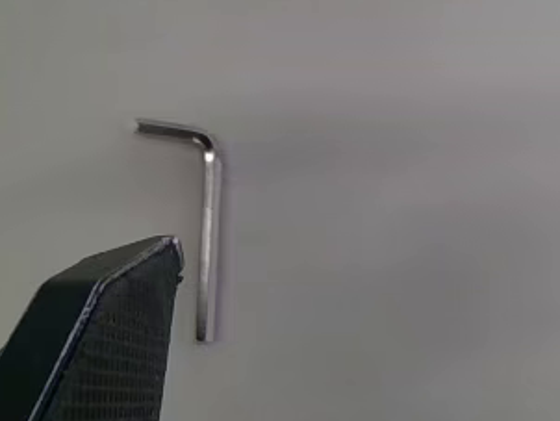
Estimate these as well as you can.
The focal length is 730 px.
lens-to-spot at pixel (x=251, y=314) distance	21 centimeters
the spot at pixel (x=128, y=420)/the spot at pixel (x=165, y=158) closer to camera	the spot at pixel (x=128, y=420)
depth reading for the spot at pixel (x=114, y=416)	8 centimeters
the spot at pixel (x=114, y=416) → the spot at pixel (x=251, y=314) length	14 centimeters
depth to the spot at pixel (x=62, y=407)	6 centimeters
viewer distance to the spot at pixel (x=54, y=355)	7 centimeters
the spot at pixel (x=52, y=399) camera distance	6 centimeters
